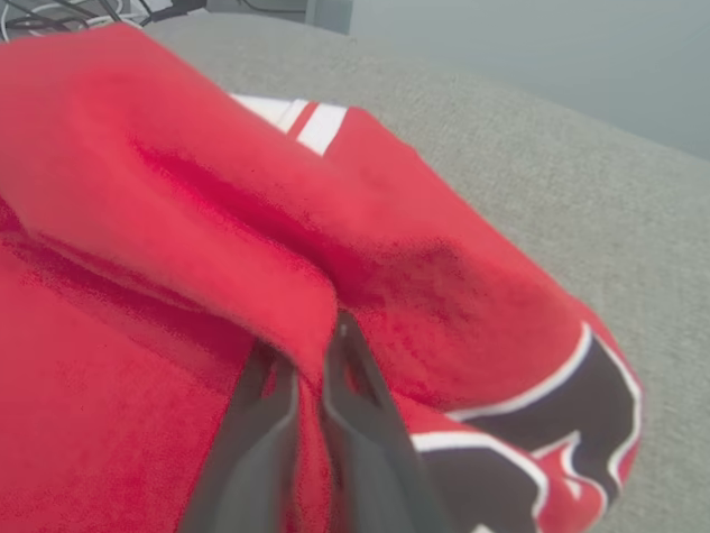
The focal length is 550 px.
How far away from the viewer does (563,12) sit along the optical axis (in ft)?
1.652

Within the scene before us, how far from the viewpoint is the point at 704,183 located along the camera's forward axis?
0.838ft

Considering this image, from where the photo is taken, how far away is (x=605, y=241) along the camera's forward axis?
21.4 centimetres

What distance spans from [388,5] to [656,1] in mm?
243

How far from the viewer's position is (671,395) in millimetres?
173

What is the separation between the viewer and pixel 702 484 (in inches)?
6.16

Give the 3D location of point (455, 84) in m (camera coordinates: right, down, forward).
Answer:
(0.050, -0.090, 0.278)

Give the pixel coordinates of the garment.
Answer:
(53, 306)

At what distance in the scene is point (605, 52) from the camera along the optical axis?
515mm

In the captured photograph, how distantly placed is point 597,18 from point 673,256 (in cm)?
36.6

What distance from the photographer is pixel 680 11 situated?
466 mm

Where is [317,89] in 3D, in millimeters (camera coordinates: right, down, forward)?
(-17, -81, 253)

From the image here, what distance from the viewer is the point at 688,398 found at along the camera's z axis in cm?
17.3
